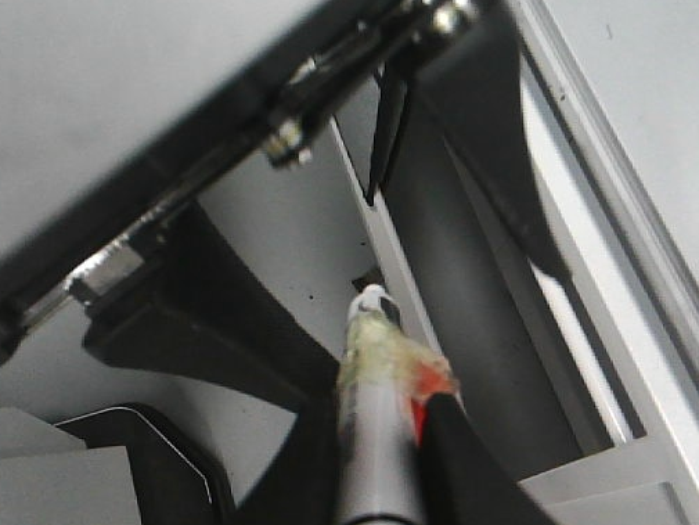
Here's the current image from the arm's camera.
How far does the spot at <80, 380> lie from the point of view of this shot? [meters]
1.067 meters or so.
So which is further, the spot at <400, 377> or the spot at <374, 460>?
The spot at <400, 377>, I'd say.
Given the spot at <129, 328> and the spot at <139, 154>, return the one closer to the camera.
Closer: the spot at <139, 154>
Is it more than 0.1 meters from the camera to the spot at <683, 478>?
Yes.
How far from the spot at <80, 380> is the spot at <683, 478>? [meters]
Close to 0.971 meters.
